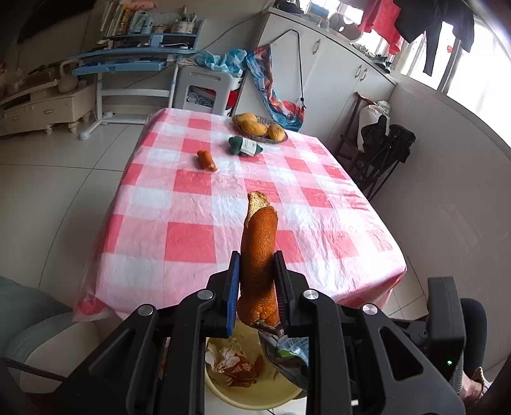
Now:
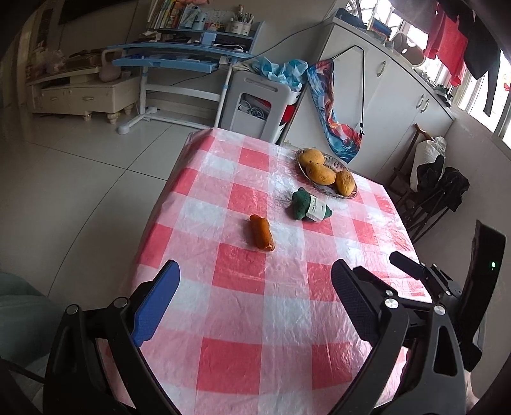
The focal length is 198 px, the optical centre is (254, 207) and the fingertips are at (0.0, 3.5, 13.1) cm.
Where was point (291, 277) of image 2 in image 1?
[232, 186]
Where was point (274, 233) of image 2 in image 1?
[216, 163]
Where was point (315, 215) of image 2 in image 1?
[247, 149]
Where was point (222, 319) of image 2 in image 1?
[181, 210]
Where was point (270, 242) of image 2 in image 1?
[212, 163]
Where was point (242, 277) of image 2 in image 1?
[194, 186]
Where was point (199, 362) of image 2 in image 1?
[166, 239]
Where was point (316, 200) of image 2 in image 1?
[247, 140]
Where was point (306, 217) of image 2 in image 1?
[241, 152]
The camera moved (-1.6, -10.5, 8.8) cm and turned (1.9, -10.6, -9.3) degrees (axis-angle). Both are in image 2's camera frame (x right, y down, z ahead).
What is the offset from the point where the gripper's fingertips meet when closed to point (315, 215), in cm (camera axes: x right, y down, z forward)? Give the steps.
In image 1: (247, 149)
Lens distortion: small
Corrected for the turn = (247, 149) rotated by (-1.9, 10.6, 9.3) degrees = (293, 158)
Shift in y = 158 - 215 = -57 px
Pixels from centre = 158 - 207 = -49 px
Depth = (focal length * move down - pixels from centre * move ahead) / shift = (198 * (-10.5) - (-49) * 8.8) / (-57) = (-2079 - (-431.2)) / (-57) = -1647.8 / (-57) = 28.9 cm
Right of the camera ~ 9.3 cm
Down from the camera ~ 1.1 cm
From the fingertips = (right, down, depth) - fingertips = (9.3, 1.1, 28.9) - (0.0, 3.5, 13.1) = (9.3, -2.4, 15.8) cm
If I closed now, would that point be between the fingertips? no
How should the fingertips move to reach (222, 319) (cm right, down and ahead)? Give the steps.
In image 1: (181, 210)
Lens distortion: too large to triangulate
Depth ~ 16.2 cm
Right of the camera ~ -3.0 cm
Down from the camera ~ 10.5 cm
From the fingertips = (right, down, depth) - fingertips = (-3.0, 10.5, 16.2) - (0.0, 3.5, 13.1) = (-3.0, 7.0, 3.1) cm
If I closed now, would that point be between the fingertips? no
